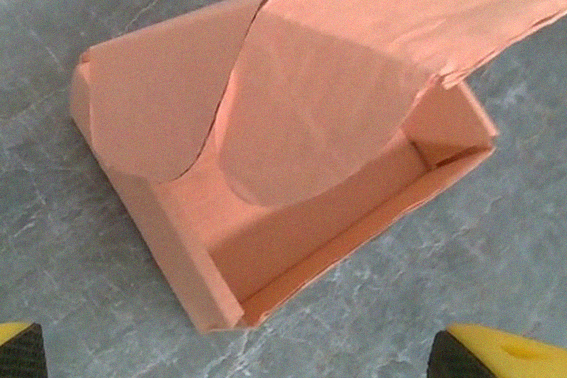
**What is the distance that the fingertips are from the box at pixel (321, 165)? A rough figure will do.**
~37 millimeters

